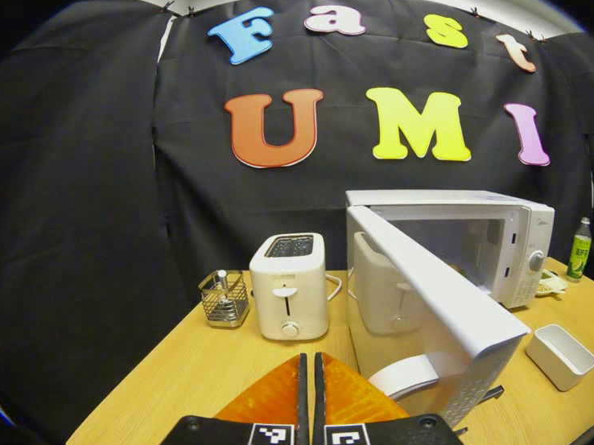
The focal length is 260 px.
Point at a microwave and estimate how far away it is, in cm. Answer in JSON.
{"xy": [446, 245], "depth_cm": 54.4}
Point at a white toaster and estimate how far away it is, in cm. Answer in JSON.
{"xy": [289, 261], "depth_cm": 38.5}
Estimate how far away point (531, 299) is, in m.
0.40
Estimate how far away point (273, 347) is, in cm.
39.8
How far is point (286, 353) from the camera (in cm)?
38.3
